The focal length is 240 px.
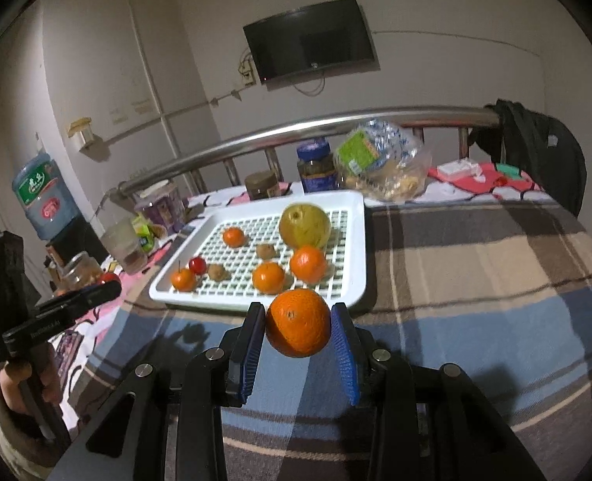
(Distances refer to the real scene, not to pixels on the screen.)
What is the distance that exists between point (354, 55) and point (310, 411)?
64.30 inches

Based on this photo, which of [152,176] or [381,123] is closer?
[381,123]

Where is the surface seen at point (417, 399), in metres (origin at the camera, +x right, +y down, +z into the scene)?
(0.041, 0.053, 0.060)

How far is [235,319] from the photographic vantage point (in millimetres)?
285

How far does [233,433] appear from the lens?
6.46 inches

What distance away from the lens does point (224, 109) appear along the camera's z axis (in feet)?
5.199

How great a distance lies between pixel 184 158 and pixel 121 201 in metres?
0.521

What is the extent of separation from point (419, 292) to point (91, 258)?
648 millimetres

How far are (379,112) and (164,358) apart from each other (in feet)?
2.165

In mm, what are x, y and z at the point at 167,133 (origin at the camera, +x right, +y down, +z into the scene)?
(-785, -662, 1217)

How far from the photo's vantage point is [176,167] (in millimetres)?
726

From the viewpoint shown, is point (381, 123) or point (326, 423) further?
point (381, 123)

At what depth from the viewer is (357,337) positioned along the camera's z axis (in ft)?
0.292

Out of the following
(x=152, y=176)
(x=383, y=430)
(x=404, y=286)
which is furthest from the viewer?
(x=152, y=176)

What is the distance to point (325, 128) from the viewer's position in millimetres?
564

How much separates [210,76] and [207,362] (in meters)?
1.961

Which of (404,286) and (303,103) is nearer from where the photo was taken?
(404,286)

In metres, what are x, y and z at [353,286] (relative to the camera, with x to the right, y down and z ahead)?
(0.059, 0.048, 0.240)

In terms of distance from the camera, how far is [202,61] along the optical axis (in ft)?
4.387

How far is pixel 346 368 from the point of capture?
0.078 m

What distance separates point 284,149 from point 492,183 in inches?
57.86

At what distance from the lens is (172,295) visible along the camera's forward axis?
0.294m

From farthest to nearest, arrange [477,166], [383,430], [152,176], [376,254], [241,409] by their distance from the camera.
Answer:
[152,176]
[477,166]
[376,254]
[241,409]
[383,430]
